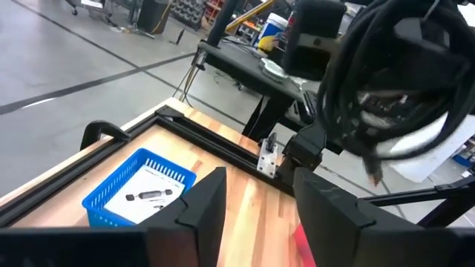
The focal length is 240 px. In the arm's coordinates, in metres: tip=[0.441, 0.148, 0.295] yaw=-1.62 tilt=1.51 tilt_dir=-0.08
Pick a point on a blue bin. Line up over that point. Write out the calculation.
Blue bin: at (141, 188)
Going straight down, the gripper lands: below the image
Gap right in the image ≈ -0.084 m
Gap up in the image ≈ 0.233 m
Image right, in the arm's axes = (cos(yaw), sin(yaw)) = (cos(-1.62), sin(-1.62)) = (-0.049, -0.999)
Image up, in the arm's axes = (-sin(yaw), cos(yaw)) = (0.999, -0.049)
Move = gap right × image right + gap up × image up = -0.084 × (-0.049, -0.999) + 0.233 × (0.999, -0.049) = (0.237, 0.072) m
Target = tip + move = (0.441, 0.148) + (0.237, 0.072) = (0.678, 0.220) m
Length of the move = √(0.237² + 0.072²) = 0.248 m
Already lined up (within 0.02 m)? 0.248 ≥ 0.02, so no
